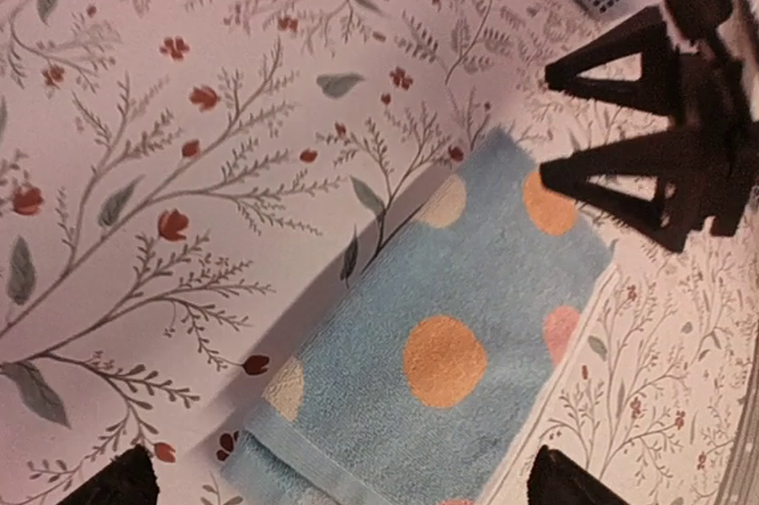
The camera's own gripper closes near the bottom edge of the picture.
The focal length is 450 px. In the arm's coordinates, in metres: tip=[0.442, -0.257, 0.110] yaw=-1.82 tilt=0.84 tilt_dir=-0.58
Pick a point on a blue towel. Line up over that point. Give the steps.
Blue towel: at (379, 433)
Spot straight below the gripper: (271, 445)
Offset right in the picture ~ 0.048 m
Offset up in the picture ~ 0.004 m
Picture right, in the arm's axes = (cos(yaw), sin(yaw)) = (cos(-1.82), sin(-1.82)) = (-0.247, -0.969)
Picture up, in the arm's axes = (-sin(yaw), cos(yaw)) = (0.969, -0.247)
Move = offset right * picture right + offset up * picture up = 0.048 * (-0.247, -0.969) + 0.004 * (0.969, -0.247) = (-0.008, -0.048) m
New position = tip + move = (0.442, -0.257) + (-0.008, -0.048) = (0.434, -0.305) m
Length of the move = sqrt((-0.008)**2 + (-0.048)**2) = 0.049 m
Lined up to begin with (within 0.02 m)? 0.049 >= 0.02, so no
